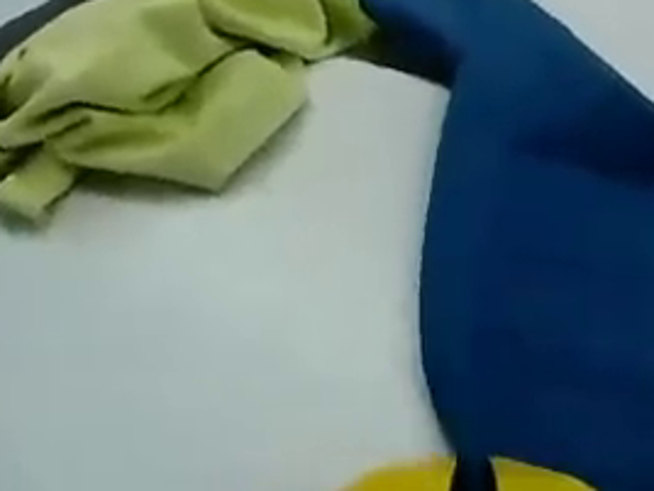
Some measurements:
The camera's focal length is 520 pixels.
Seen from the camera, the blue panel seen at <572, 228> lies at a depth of 6 in.
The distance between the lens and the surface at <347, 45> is 9 in.
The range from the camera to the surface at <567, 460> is 4 in.
